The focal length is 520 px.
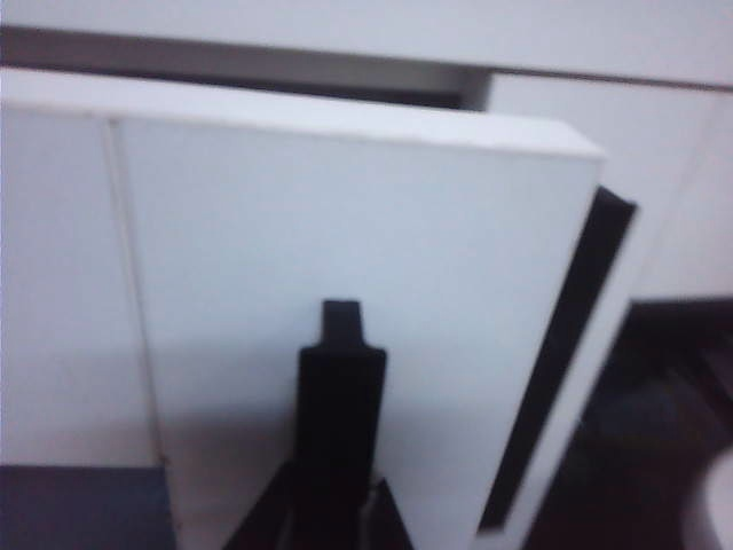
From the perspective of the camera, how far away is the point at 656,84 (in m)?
0.134

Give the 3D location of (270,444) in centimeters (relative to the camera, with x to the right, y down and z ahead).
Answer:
(-1.9, 3.0, 9.3)

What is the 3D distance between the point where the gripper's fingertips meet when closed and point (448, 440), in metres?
0.025

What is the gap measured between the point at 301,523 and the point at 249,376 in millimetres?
25

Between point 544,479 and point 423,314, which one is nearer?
point 423,314

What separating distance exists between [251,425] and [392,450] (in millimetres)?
28

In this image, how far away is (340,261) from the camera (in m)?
0.079

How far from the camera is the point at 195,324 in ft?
0.272

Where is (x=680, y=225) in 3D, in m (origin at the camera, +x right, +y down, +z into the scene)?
(0.095, -0.016, 0.163)

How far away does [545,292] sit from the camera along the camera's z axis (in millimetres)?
85

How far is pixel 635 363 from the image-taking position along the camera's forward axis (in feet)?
0.658

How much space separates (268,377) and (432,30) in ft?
0.269

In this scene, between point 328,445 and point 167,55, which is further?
point 167,55

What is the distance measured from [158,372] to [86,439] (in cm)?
2.2

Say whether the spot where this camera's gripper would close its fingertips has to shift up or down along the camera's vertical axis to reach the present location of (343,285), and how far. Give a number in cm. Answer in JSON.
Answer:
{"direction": "up", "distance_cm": 3.6}

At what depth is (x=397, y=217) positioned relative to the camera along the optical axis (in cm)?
7.5

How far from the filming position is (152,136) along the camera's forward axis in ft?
0.217

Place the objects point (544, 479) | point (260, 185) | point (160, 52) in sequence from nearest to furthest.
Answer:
point (260, 185)
point (160, 52)
point (544, 479)

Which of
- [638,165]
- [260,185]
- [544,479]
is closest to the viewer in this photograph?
[260,185]

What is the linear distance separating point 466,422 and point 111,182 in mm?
73

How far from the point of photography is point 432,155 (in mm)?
71

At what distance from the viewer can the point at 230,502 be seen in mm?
100

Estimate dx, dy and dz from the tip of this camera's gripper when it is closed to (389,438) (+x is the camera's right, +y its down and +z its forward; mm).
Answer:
(12, -7, 4)

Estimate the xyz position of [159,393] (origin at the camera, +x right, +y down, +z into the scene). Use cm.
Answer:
(-3.7, 2.0, 8.9)

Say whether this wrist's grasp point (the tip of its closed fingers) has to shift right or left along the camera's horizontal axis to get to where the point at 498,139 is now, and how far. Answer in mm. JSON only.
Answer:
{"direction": "right", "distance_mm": 26}

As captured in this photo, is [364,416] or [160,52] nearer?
[364,416]

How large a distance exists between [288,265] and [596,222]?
0.311ft
